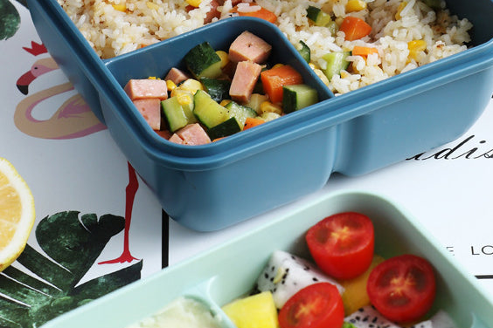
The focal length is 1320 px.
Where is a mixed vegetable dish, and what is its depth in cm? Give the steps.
Location: (221, 92)
Edges: (137, 107), (302, 76)
Size in the image = √((302 − 137)² + (107 − 76)²) = 168 px
Physical size ≈ 8.1 cm
Distance = focal length × physical size ÷ size in the image = 1320 × 8.1 ÷ 168 = 63.6 cm
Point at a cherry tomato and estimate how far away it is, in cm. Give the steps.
Location: (402, 288)
Edges: (383, 316), (424, 257)
Size in the image = √((424 − 383)² + (316 − 257)²) = 72 px
Physical size ≈ 2.9 cm
Distance = focal length × physical size ÷ size in the image = 1320 × 2.9 ÷ 72 = 53.2 cm
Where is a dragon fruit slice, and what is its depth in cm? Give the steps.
Location: (289, 276)
Edges: (257, 277), (343, 286)
Size in the image = √((343 − 257)² + (286 − 277)²) = 86 px
Physical size ≈ 3.5 cm
Distance = focal length × physical size ÷ size in the image = 1320 × 3.5 ÷ 86 = 53.7 cm
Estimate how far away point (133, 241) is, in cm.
62.3
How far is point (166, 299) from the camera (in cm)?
53.1
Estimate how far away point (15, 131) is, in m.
0.680
